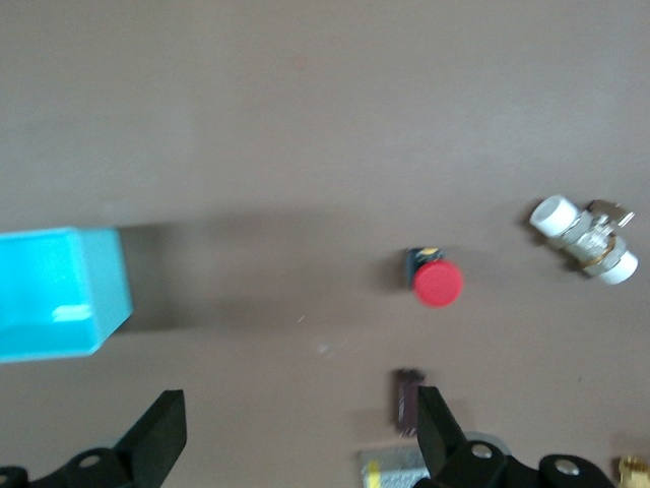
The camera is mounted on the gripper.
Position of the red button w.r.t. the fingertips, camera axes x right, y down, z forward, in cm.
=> [10.0, -3.8, 15.3]
